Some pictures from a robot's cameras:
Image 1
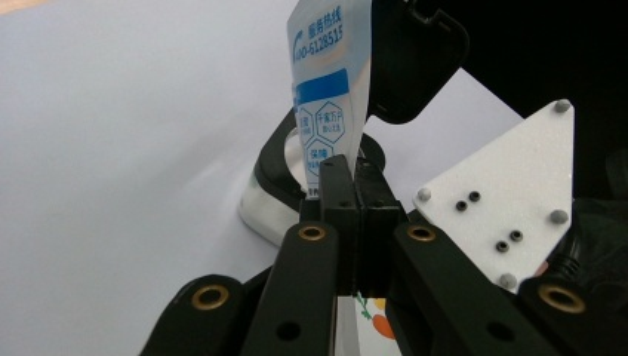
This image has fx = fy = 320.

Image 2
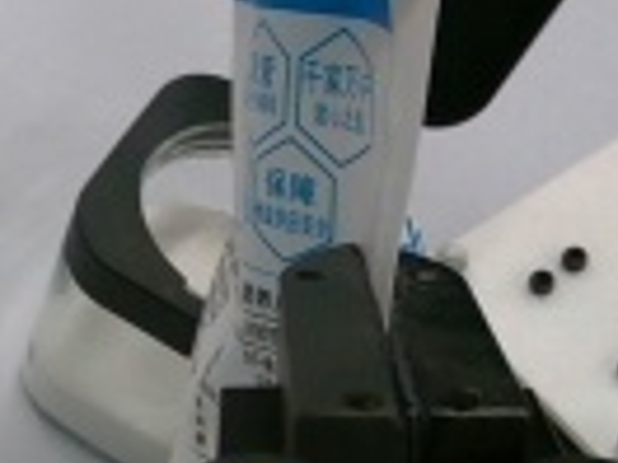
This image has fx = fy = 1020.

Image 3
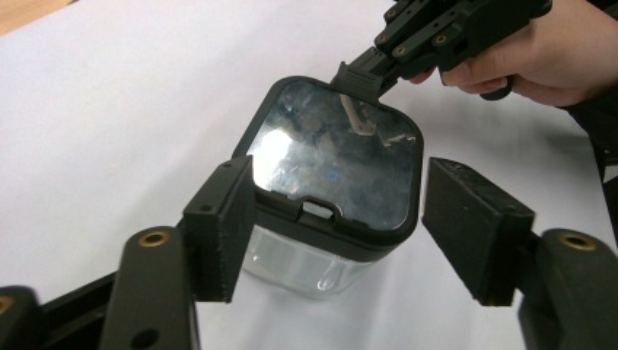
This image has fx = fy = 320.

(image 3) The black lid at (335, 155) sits 5.0 in from the camera.
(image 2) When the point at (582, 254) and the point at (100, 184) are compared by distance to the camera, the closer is the point at (582, 254).
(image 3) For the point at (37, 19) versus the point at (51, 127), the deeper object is the point at (37, 19).
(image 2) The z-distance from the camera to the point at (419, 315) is 4.0 in.
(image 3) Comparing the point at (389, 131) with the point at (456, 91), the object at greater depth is the point at (456, 91).
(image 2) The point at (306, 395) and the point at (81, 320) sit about 7.2 in from each other.
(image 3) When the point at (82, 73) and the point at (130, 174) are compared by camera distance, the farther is the point at (82, 73).
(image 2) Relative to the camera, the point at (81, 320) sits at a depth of 10.0 in.
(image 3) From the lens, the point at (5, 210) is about 6.7 in away.
